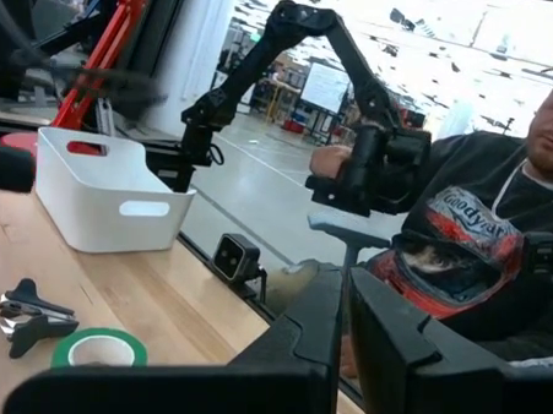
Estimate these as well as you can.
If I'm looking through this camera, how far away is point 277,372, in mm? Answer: 35 mm
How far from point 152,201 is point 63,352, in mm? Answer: 213 mm
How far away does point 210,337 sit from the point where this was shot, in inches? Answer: 14.8 in
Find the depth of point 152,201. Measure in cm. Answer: 46.7 cm
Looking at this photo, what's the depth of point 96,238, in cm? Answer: 44.1 cm
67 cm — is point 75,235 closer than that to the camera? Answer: Yes
